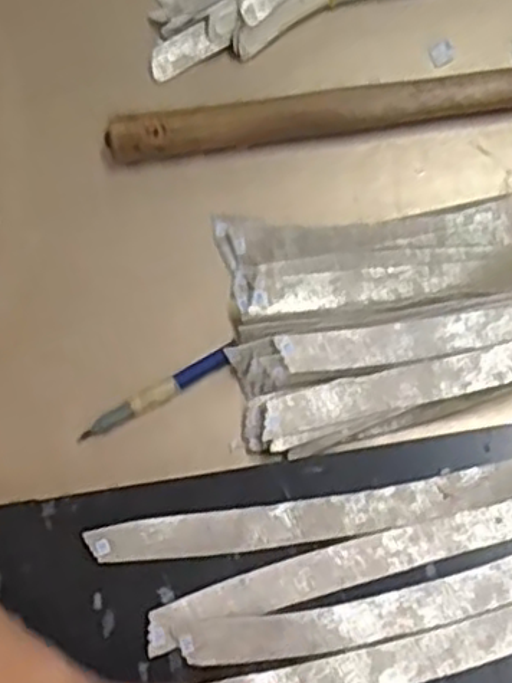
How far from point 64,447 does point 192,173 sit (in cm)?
16.2

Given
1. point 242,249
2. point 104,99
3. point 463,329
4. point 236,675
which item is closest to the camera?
point 236,675

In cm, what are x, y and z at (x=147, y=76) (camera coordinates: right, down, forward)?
(-6.2, -15.1, 49.6)

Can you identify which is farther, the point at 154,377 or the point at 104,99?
the point at 104,99

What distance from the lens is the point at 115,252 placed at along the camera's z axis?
468mm

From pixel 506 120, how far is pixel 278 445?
0.219m

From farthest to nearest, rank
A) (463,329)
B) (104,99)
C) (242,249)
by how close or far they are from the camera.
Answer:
(104,99)
(242,249)
(463,329)

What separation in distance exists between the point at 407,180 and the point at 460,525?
0.615ft

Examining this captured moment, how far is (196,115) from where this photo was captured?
0.466 meters

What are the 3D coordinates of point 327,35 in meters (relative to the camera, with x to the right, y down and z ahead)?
(0.041, -0.178, 0.504)

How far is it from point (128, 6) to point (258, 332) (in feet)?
0.767

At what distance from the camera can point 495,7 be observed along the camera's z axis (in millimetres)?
499

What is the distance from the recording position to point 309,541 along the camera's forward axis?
1.266ft

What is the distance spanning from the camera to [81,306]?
0.457m

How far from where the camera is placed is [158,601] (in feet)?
1.251

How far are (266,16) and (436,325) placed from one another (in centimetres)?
20.5

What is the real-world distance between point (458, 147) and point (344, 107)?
0.066m

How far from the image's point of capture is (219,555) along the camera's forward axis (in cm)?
38.8

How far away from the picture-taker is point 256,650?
1.226 ft

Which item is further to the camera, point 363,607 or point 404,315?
point 404,315

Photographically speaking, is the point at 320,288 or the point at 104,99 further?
the point at 104,99

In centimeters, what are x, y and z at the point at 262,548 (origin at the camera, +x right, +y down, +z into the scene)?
(0.3, 9.1, 38.6)

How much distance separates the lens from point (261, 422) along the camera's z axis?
41.9 centimetres
